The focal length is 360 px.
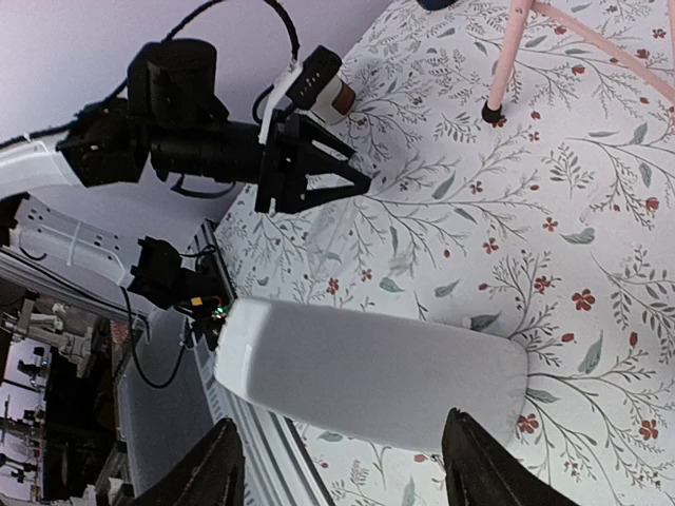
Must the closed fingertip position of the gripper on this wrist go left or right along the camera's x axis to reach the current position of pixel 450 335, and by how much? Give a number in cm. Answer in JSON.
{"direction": "right", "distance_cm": 5.4}

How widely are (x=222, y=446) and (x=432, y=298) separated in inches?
10.02

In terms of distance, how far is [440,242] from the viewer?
0.322 m

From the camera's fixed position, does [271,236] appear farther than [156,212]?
No

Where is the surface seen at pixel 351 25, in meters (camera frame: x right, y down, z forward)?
(0.026, -0.467, 0.648)

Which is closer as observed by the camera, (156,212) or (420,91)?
(420,91)

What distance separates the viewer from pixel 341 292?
383 millimetres

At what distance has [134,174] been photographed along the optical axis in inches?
11.21

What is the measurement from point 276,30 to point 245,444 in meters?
0.699

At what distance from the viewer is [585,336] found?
0.205 meters

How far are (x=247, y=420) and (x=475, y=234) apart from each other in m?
0.339

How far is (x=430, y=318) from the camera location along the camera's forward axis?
30.0cm

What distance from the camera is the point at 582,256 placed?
0.226 metres

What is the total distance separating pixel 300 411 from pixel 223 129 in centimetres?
25.1

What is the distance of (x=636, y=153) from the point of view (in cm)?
21.5

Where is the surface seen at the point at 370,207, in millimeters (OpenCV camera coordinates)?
(36, -49, 404)

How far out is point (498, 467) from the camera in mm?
61

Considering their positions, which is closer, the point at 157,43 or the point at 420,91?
the point at 157,43

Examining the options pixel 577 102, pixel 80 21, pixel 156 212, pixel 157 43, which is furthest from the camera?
pixel 156 212

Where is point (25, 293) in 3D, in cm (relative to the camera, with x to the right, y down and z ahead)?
(-77.0, 10.5, 64.6)

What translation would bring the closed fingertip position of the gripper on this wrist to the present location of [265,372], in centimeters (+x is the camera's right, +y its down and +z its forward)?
(-2.7, -1.0, 2.5)

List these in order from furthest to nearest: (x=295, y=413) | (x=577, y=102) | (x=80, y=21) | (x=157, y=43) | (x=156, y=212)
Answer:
(x=156, y=212) > (x=80, y=21) > (x=577, y=102) > (x=157, y=43) > (x=295, y=413)

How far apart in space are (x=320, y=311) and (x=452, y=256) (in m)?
0.207

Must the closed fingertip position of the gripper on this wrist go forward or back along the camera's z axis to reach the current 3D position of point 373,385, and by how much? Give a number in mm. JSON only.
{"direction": "forward", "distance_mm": 46}

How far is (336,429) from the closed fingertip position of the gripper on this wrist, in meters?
0.046

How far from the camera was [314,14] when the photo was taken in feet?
1.980

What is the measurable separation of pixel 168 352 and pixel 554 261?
653mm
